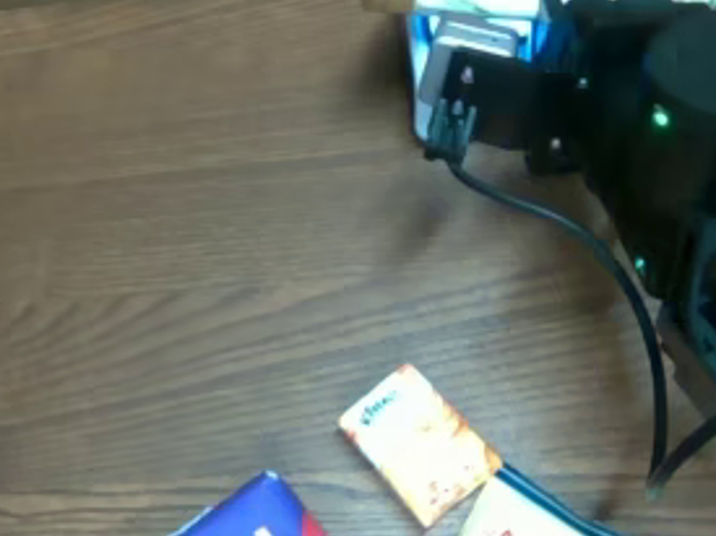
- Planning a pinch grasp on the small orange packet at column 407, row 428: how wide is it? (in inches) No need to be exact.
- approx. 3 inches
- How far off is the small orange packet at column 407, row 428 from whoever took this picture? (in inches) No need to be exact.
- approx. 18 inches
